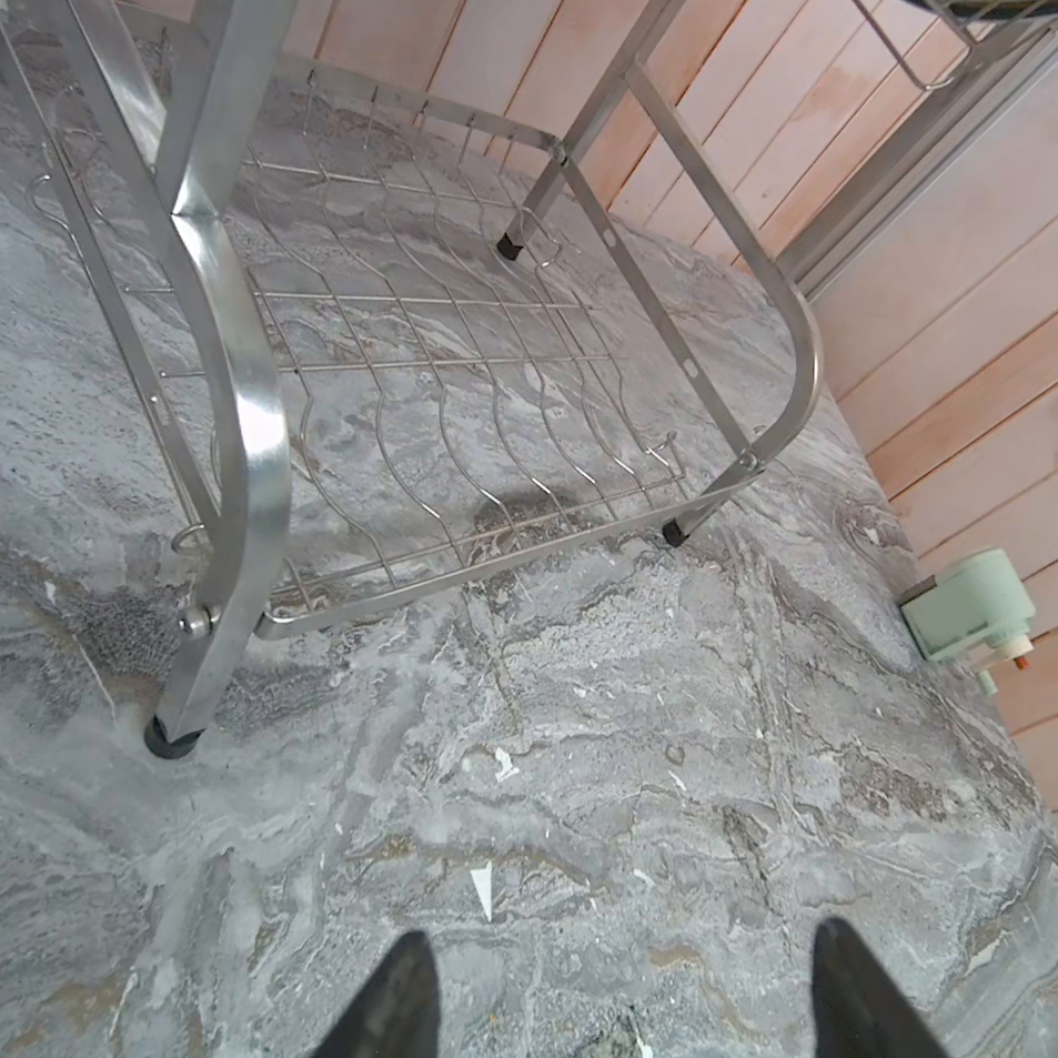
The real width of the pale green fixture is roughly 9 cm.
